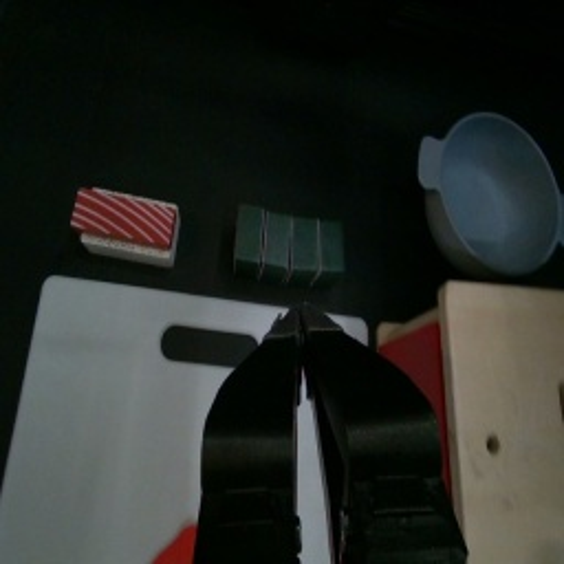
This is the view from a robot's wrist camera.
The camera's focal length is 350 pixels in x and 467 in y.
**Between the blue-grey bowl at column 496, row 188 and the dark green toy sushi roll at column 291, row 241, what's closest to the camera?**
the dark green toy sushi roll

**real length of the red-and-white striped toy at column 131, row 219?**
3.1 inches

